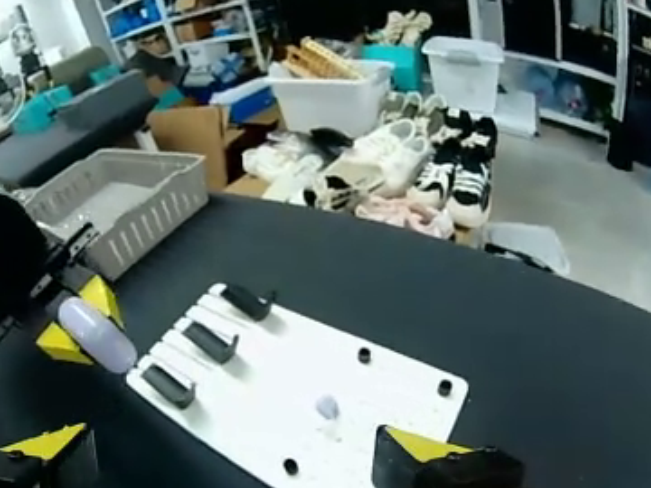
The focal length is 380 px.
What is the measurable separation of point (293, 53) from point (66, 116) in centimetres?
94.3

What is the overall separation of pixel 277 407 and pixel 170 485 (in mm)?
116

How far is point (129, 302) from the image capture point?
434mm

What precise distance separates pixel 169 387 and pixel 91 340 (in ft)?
0.466

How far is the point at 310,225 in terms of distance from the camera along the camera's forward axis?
52.3cm

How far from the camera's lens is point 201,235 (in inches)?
21.00

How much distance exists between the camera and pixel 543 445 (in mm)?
258

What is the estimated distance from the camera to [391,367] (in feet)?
1.074

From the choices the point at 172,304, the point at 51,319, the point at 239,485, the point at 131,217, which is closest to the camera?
the point at 51,319

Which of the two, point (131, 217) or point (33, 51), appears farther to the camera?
point (33, 51)

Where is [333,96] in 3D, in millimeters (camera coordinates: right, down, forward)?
(46, -493, 1220)

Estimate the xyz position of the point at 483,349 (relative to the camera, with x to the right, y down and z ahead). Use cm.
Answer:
(15.9, 9.6, 34.2)

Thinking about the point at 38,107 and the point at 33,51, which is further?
the point at 38,107

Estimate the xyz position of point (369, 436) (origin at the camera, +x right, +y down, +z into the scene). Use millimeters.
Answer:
(42, 151, 278)

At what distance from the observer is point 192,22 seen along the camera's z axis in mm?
3328

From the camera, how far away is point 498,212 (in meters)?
1.794

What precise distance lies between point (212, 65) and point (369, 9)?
5.353 feet

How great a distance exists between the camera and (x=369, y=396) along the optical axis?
1.006ft

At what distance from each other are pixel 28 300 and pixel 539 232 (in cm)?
185.4

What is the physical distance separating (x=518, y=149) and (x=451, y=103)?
1308 mm

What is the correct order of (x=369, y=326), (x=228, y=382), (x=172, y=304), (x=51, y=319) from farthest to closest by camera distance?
(x=172, y=304) > (x=369, y=326) > (x=228, y=382) > (x=51, y=319)

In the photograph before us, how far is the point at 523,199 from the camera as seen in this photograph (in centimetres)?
186.6
